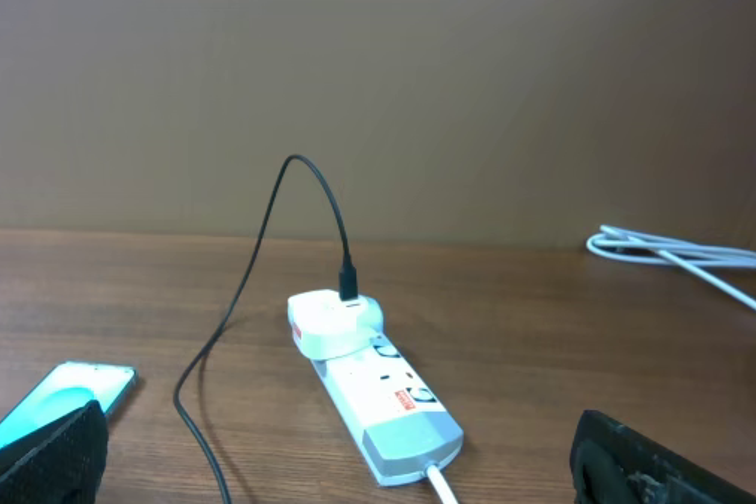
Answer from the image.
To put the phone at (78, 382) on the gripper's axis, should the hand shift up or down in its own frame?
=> Down
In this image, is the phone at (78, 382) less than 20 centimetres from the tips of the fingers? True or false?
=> False
